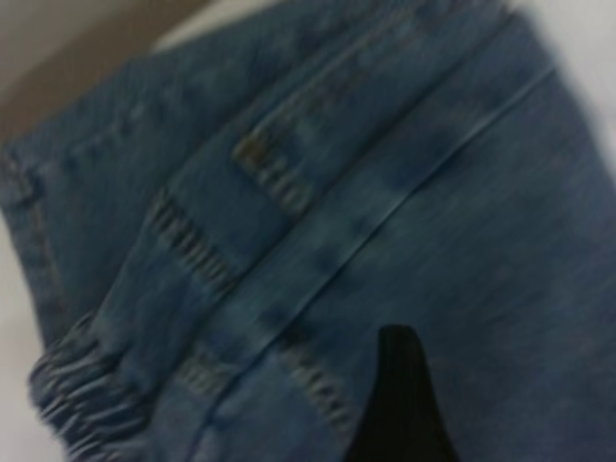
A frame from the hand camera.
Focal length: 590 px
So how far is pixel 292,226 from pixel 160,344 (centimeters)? about 7.9cm
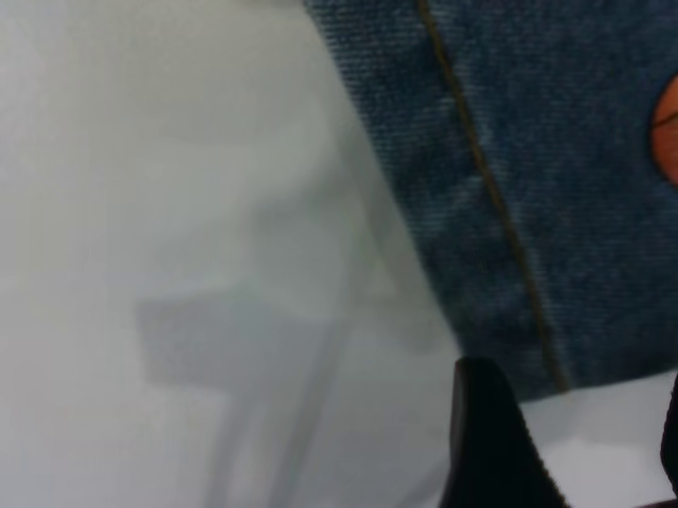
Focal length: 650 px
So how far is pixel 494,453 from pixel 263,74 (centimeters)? about 7.3cm
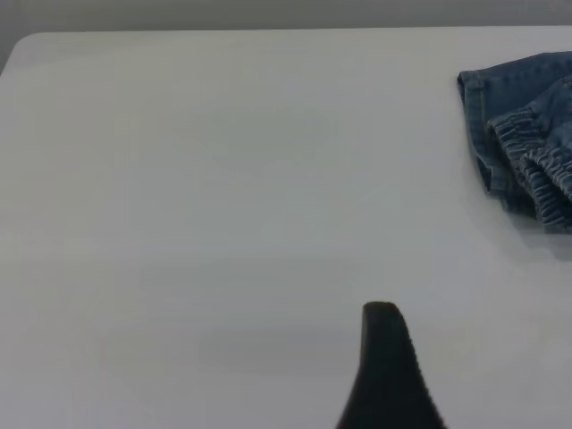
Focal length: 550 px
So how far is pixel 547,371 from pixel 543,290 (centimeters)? about 7.3cm
